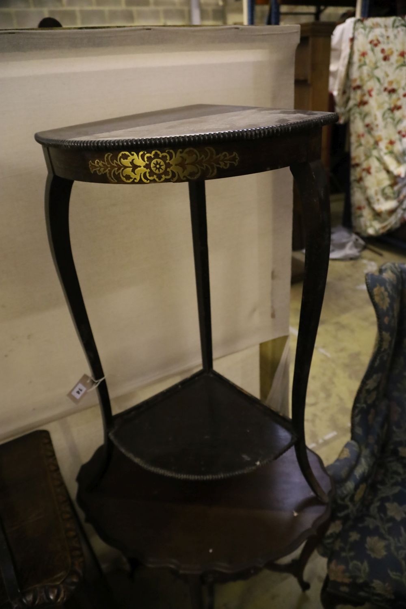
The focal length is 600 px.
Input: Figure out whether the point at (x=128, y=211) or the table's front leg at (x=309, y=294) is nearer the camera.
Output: the table's front leg at (x=309, y=294)
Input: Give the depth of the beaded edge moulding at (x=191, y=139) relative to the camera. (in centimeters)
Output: 93 centimeters
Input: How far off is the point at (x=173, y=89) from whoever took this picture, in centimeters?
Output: 144 centimeters
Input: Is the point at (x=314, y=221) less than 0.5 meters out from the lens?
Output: no
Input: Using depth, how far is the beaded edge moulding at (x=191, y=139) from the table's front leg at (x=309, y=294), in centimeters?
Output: 40 centimeters
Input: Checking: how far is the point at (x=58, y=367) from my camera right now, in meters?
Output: 1.58 meters
